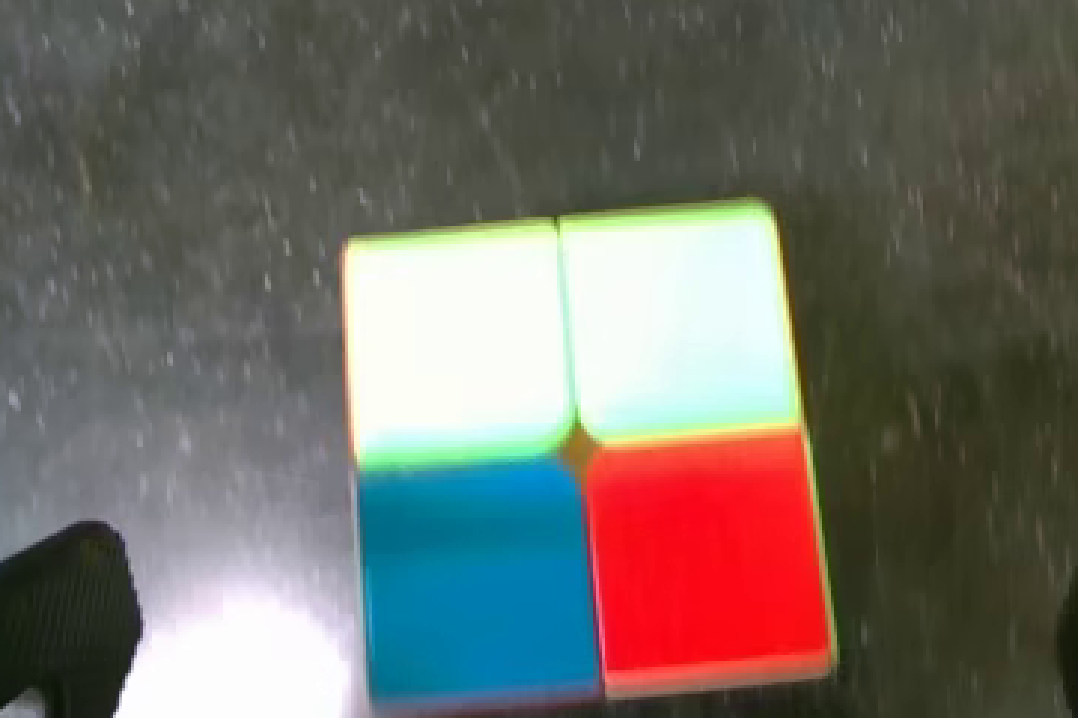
Verify: width of the colour cube > 2 cm?
[A] Yes
[B] No

A

